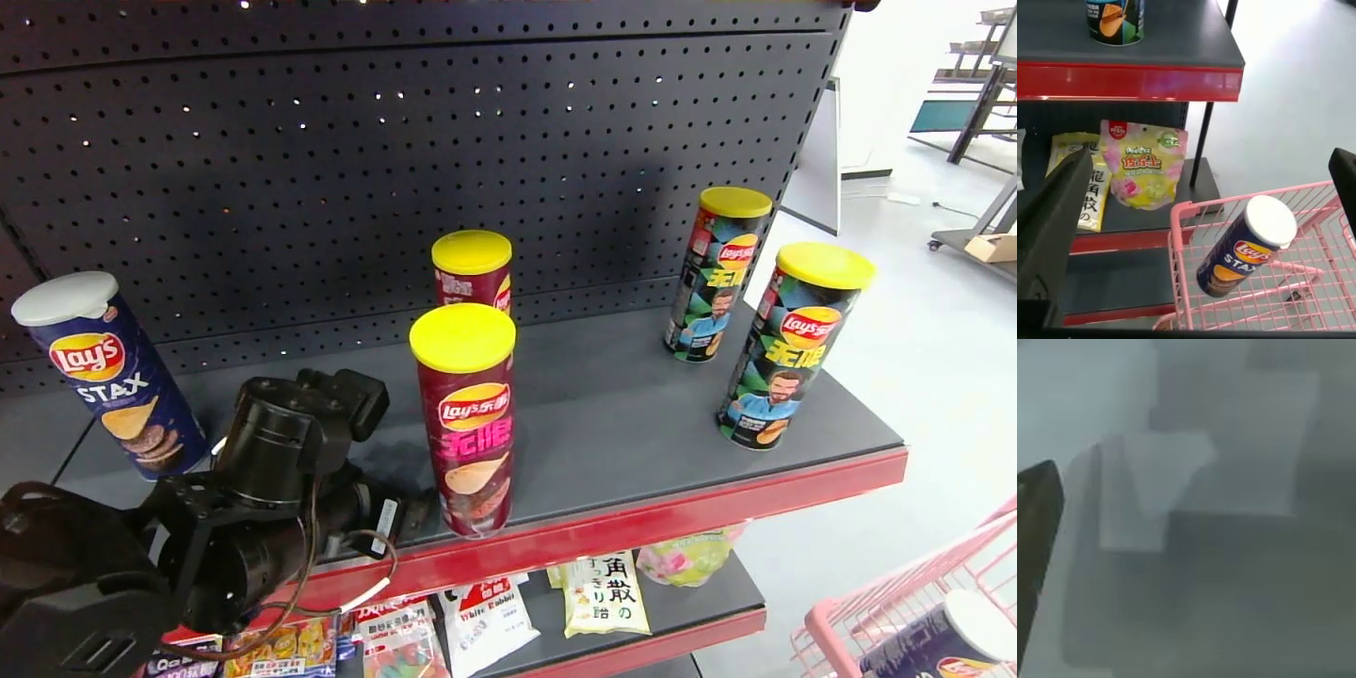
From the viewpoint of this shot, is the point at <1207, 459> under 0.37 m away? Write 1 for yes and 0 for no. 1
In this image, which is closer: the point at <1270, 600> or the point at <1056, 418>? The point at <1270, 600>.
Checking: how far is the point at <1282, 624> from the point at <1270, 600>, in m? 0.006 m.
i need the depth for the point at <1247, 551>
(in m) 0.144 m.
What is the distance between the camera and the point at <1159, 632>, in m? 0.145 m.
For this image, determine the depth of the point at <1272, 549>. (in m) 0.143 m.
